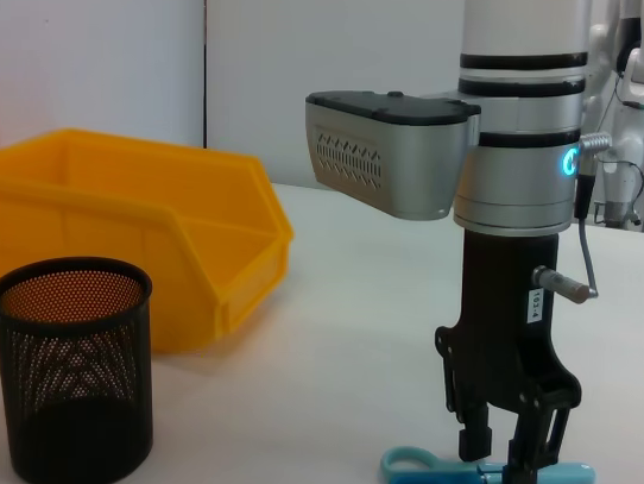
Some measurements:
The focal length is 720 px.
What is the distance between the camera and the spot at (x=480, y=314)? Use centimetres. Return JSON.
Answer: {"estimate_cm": 35.8}
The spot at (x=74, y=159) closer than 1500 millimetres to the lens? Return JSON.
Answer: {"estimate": true}
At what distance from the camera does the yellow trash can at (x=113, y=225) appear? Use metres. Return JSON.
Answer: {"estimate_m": 0.482}
